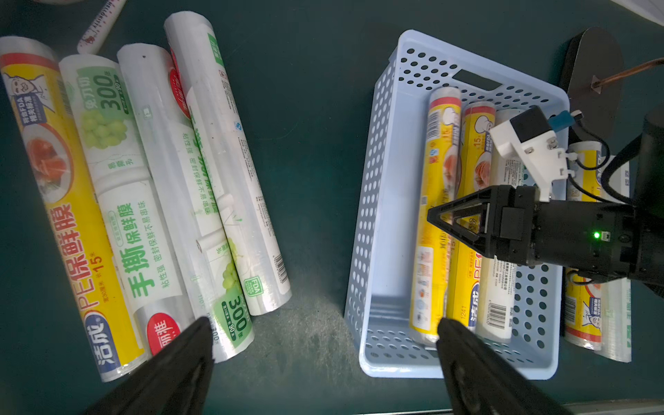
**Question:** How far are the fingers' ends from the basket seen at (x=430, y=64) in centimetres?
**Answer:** Distance is 30.3 cm.

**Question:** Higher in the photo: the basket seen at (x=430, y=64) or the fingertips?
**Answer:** The basket seen at (x=430, y=64) is higher in the photo.

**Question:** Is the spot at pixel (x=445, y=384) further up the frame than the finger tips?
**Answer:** No.

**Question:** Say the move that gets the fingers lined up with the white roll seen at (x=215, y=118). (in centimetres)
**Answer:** Move the gripper 11.4 cm left and 5.4 cm up.

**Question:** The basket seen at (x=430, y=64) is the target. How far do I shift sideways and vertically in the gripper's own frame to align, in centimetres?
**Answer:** To center the basket seen at (x=430, y=64) on the tool axis, the gripper moves 12.2 cm right and 10.2 cm up.

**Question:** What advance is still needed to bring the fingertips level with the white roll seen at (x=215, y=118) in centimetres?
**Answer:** 18.2 cm along the approach axis.

